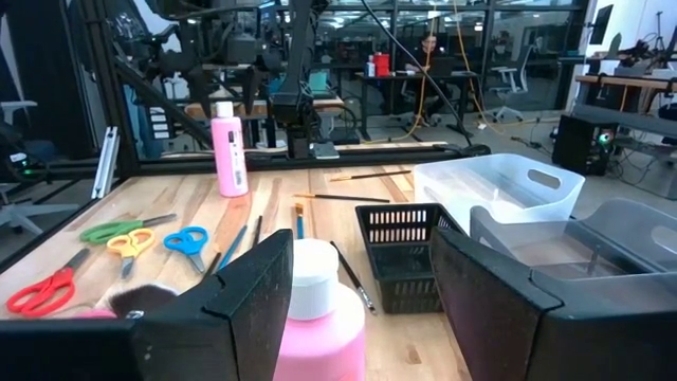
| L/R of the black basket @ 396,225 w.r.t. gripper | right |
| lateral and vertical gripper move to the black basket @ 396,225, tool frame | 0.065 m right / 0.143 m down |
